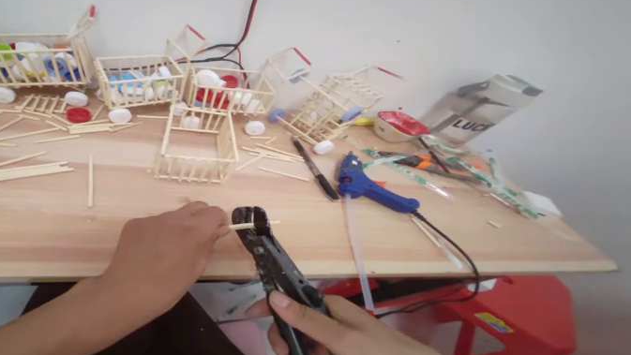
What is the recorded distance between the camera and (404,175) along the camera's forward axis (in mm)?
560

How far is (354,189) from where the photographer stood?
45.4 centimetres

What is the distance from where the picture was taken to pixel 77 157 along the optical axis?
11.21 inches

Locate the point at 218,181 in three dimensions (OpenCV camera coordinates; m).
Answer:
(-0.120, 0.009, 0.367)

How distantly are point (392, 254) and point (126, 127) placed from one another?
398mm

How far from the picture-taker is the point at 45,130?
0.29 metres

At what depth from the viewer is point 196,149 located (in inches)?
15.63

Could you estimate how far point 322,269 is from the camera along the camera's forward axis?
1.170ft

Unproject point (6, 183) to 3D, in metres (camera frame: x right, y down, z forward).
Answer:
(-0.310, 0.013, 0.223)

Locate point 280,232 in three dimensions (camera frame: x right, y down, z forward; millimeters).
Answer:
(-41, 83, 355)

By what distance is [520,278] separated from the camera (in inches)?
36.75

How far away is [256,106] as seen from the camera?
1.465ft

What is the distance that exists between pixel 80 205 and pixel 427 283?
0.56 meters

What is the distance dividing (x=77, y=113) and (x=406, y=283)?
631 millimetres

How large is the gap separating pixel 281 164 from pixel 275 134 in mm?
95

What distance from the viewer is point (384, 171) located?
0.54 metres

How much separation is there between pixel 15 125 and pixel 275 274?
0.39m
